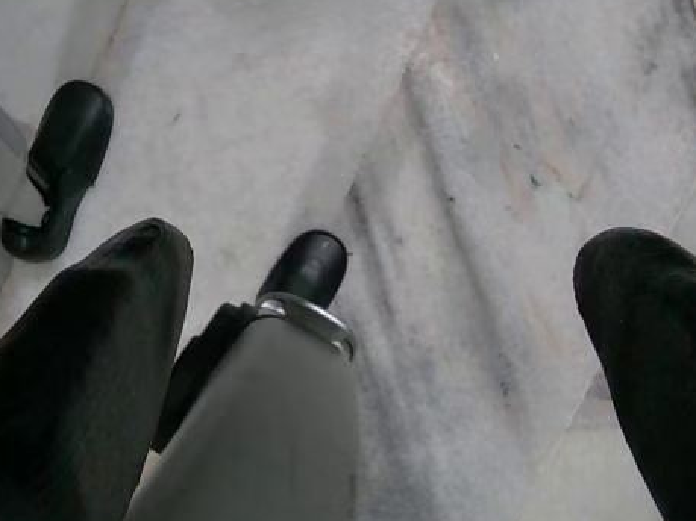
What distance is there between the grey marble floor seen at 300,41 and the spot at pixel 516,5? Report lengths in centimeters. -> 22.1 cm
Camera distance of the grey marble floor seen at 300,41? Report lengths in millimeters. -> 607 mm
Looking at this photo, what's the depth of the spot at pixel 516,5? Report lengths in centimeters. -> 61.1 cm
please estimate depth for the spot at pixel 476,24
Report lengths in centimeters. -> 61.3 cm
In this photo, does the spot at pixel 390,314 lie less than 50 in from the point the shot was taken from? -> yep
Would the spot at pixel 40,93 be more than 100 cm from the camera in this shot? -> nope
